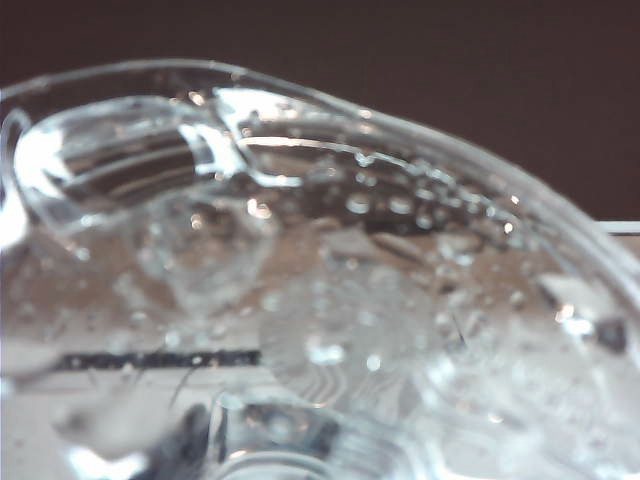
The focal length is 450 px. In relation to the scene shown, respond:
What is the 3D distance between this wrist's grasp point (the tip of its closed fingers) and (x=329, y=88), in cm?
27.1

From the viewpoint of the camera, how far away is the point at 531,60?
321 mm

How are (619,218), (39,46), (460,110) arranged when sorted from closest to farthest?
(39,46), (460,110), (619,218)

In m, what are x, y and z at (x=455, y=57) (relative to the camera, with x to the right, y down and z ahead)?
(0.088, -0.127, 0.316)

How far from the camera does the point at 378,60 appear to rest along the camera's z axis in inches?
12.33

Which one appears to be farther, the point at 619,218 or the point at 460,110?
the point at 619,218

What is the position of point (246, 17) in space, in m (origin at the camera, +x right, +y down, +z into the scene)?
(-0.052, -0.142, 0.290)

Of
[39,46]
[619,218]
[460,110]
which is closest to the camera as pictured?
[39,46]

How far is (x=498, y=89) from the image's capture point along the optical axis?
333mm

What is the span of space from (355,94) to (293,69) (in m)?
0.047

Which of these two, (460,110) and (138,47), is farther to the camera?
(460,110)

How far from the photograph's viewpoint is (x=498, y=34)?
308 mm

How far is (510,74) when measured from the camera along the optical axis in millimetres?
326

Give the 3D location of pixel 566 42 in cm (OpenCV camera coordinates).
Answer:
(16.4, -13.7, 31.5)

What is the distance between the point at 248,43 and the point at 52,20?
4.75 inches

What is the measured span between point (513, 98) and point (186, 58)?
235 mm

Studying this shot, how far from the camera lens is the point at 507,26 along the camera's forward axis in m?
0.305

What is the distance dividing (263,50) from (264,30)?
0.012 metres

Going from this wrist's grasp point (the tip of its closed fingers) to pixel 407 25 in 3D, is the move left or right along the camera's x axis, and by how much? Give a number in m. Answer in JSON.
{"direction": "right", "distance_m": 0.061}

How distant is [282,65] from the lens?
31.0 centimetres

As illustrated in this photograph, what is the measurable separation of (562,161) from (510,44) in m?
0.116

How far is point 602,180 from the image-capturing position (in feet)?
1.287

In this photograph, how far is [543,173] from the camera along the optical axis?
383mm

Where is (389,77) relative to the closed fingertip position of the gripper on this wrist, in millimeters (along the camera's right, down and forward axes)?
(52, -154, 227)

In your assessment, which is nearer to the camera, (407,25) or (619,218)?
(407,25)
